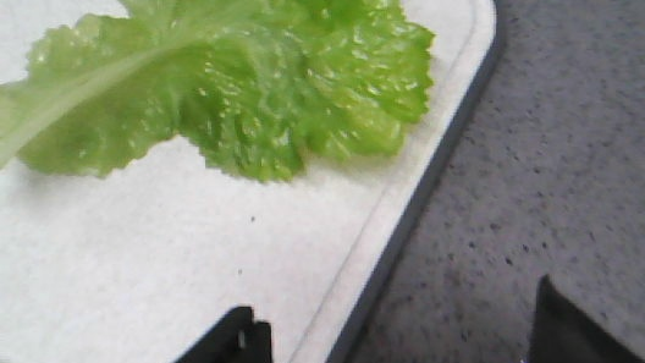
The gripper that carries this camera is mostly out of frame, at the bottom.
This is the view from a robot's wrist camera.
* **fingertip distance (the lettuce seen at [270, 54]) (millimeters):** 133
